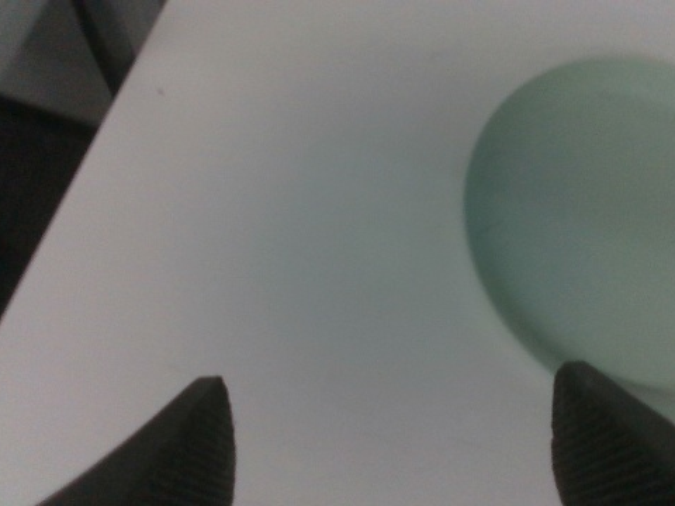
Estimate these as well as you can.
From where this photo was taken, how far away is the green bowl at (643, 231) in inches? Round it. ~13 inches
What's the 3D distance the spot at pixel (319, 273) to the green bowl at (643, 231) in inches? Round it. ~7 inches
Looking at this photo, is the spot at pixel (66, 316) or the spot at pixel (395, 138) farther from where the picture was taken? The spot at pixel (395, 138)
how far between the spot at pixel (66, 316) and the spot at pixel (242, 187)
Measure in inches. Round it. ~4 inches
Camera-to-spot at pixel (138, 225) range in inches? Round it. ~12 inches
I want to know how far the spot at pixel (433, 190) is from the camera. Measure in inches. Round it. ~13 inches
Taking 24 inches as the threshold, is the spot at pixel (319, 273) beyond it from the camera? Nope
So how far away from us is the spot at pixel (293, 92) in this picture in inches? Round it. ~13 inches
